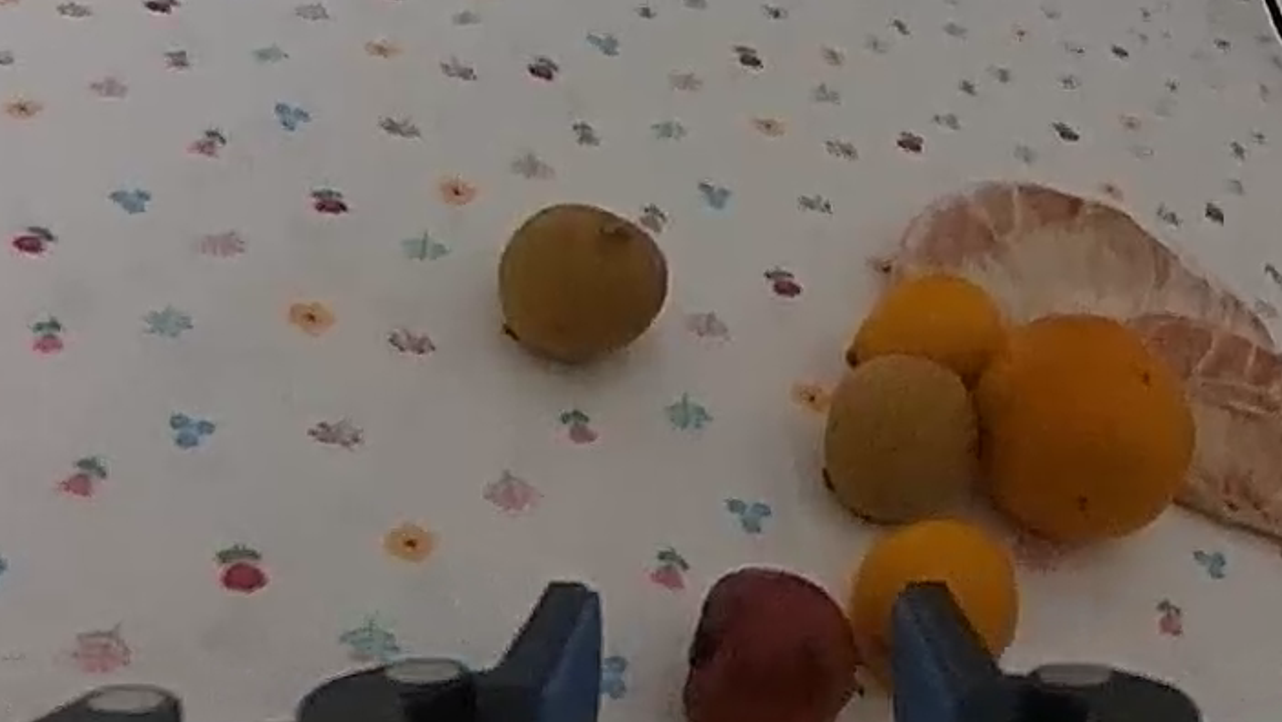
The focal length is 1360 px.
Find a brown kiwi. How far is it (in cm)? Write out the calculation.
Position in the image: (583, 280)
Edge pixels: (499, 284), (667, 284)
Span in pixels = 667 - 499 = 168 px
True span: about 2.8 cm
Depth = focal length * true span / span in pixels = 1360 * 2.8 / 168 = 22.7 cm
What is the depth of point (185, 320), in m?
0.209
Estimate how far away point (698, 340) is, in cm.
24.4
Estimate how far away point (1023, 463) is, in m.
0.216
